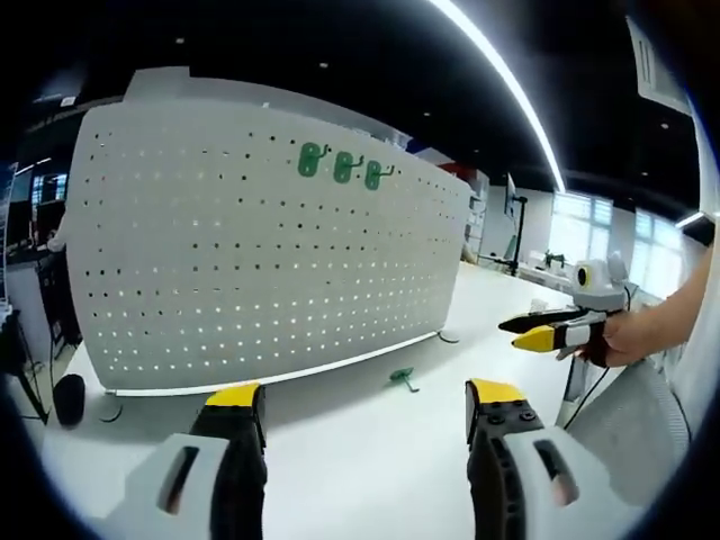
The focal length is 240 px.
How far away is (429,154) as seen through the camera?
3815 millimetres

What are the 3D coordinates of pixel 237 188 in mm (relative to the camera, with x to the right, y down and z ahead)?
(-140, -96, 226)

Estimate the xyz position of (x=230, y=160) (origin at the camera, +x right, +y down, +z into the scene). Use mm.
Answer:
(-147, -125, 210)

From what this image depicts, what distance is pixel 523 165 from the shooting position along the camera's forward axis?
3.674m

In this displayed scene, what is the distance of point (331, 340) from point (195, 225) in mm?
260

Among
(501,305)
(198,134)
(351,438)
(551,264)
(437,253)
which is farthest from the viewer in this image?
(551,264)

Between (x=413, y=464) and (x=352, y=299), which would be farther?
(x=352, y=299)

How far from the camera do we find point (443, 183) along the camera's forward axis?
0.431 meters

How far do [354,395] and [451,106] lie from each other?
342.6 cm

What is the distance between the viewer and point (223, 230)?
9.05 inches

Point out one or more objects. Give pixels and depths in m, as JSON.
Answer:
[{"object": "loose green hook", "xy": [404, 377], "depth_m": 0.378}, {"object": "white pegboard plate", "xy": [259, 246], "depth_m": 0.263}, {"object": "white table", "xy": [361, 473], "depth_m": 0.192}]

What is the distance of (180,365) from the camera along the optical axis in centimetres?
22.5

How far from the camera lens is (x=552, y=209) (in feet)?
13.661

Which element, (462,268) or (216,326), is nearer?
(216,326)

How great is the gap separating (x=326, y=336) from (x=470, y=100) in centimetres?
329.2

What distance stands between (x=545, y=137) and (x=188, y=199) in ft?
12.104

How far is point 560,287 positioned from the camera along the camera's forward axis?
2383 mm

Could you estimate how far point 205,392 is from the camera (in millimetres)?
253
